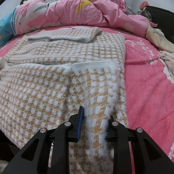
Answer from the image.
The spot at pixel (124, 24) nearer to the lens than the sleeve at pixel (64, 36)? no
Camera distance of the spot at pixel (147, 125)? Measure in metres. 0.109 metres
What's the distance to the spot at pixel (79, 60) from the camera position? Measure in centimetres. 14.3 centimetres
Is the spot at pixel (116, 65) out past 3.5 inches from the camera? yes
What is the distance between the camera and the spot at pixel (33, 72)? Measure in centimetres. 13.1 centimetres
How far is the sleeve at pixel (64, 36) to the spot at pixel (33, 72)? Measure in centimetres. 14.4 centimetres
